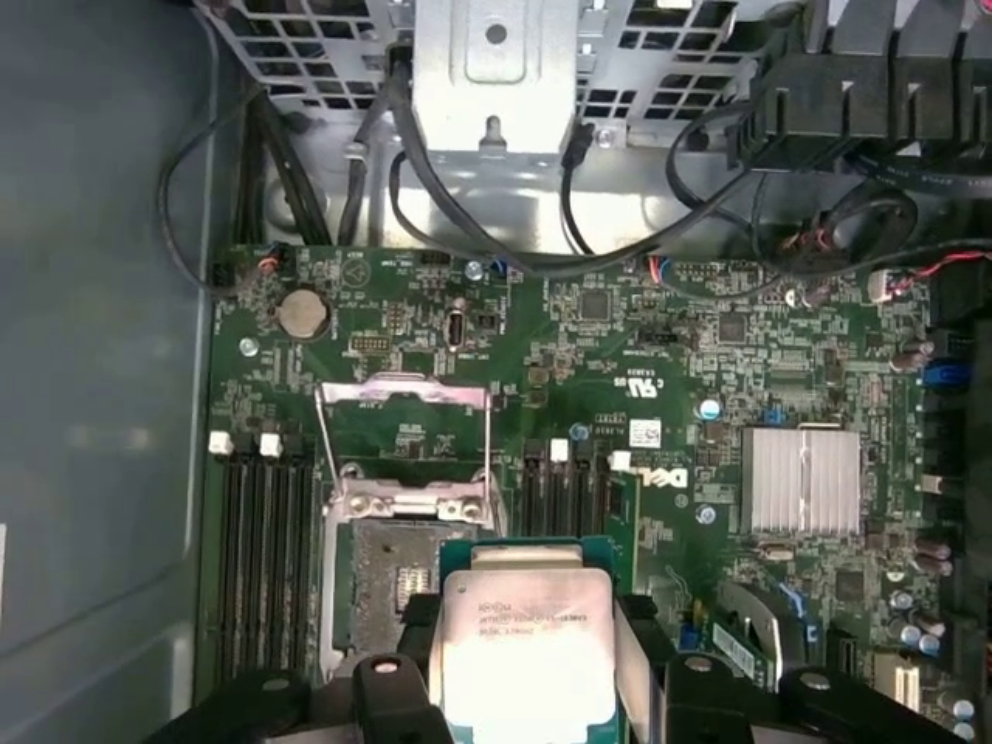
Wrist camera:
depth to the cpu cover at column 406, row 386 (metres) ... 0.256
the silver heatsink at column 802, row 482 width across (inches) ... 1.8
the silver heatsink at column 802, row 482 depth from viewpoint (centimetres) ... 24.6
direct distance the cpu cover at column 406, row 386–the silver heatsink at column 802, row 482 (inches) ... 6.5
